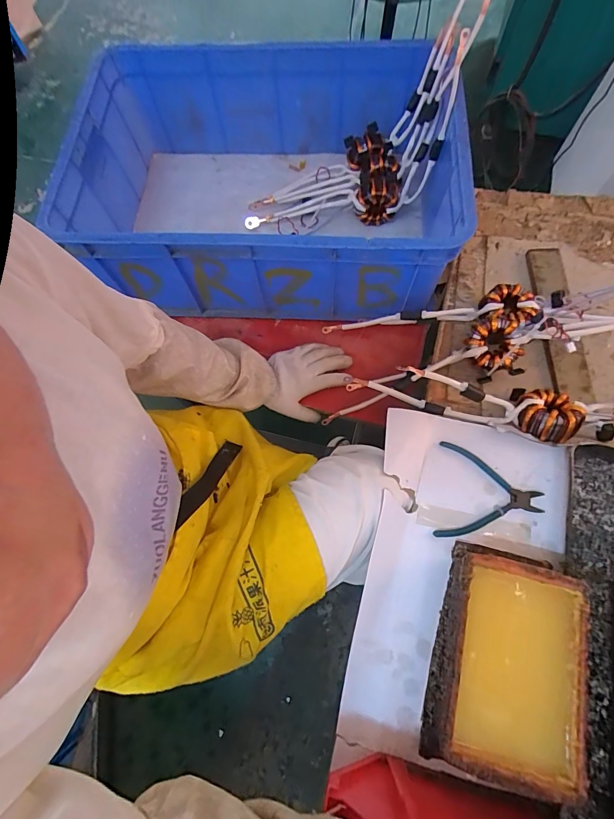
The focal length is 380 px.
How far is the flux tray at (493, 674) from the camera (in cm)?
42.2
